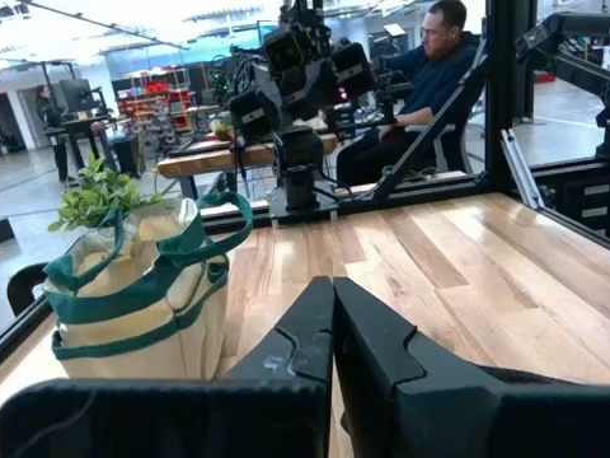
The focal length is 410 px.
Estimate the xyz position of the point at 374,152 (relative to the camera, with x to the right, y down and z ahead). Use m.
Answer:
(0.337, -0.375, 2.020)

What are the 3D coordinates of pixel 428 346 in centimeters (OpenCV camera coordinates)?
(2.1, 2.0, 6.9)

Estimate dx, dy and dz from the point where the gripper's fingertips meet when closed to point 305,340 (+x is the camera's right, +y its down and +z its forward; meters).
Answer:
(-0.007, -0.001, -0.039)

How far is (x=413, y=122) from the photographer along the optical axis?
199.5 centimetres

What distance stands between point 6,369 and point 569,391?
0.573 meters

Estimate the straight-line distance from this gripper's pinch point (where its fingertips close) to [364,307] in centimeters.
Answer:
2.5

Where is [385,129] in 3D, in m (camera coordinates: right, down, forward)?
(0.394, -0.488, 2.023)

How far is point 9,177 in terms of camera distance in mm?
4334

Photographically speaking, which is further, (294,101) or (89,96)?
(89,96)

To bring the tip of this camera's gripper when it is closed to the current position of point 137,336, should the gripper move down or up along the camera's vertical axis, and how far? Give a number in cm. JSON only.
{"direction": "down", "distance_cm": 5.4}

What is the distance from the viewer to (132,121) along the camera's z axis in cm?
427.2

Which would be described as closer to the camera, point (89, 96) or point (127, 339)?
point (127, 339)

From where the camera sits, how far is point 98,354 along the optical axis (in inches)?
10.77

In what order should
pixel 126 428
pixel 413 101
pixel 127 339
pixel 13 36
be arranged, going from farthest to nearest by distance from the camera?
pixel 13 36, pixel 413 101, pixel 127 339, pixel 126 428

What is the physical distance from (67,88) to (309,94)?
14.841 ft

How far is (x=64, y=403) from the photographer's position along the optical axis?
0.115 ft

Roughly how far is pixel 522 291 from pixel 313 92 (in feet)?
1.136

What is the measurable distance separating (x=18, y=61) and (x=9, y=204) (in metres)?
1.442

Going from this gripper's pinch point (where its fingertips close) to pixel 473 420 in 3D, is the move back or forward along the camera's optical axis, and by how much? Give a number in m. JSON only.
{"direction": "back", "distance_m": 0.071}

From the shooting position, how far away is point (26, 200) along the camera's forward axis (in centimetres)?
401.4

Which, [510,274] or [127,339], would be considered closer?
[127,339]

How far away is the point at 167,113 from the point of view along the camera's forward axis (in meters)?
4.317

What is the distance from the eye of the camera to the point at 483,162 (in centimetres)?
82.0

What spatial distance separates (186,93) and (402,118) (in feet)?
9.660

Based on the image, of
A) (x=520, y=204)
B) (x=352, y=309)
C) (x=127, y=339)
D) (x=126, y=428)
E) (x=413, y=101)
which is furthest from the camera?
(x=413, y=101)

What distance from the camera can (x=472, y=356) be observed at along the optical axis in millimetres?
387

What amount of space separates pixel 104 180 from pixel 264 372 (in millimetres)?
697
